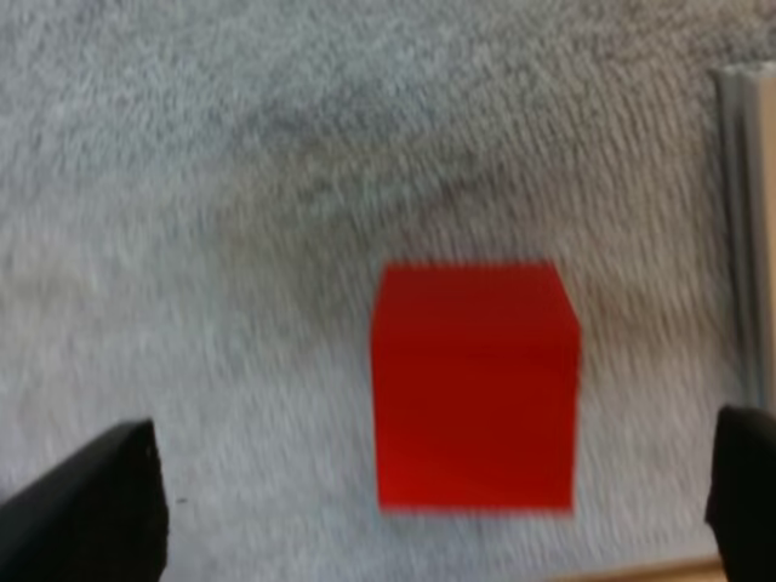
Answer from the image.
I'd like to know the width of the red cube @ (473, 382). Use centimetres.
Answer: 3.6 cm.
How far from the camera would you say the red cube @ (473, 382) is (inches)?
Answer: 5.1 in.
